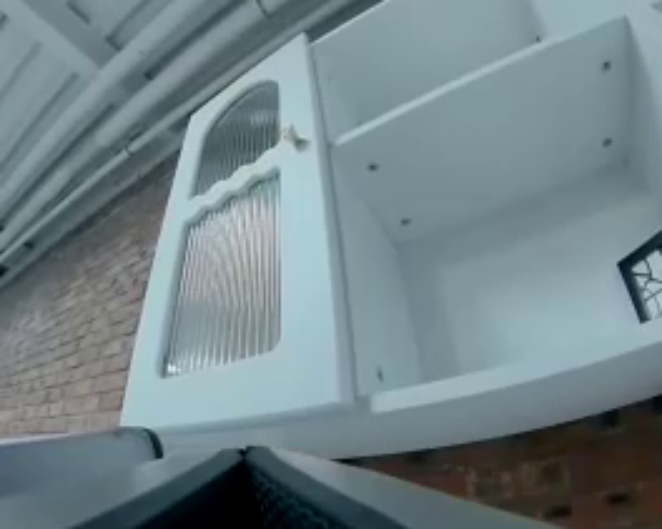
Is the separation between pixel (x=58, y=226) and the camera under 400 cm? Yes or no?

yes

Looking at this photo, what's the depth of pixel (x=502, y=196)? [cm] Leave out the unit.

56.2

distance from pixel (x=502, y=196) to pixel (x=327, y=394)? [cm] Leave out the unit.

43.5

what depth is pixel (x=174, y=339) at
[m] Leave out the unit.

0.425

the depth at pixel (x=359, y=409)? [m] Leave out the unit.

0.286

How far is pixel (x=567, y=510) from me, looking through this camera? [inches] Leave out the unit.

15.6

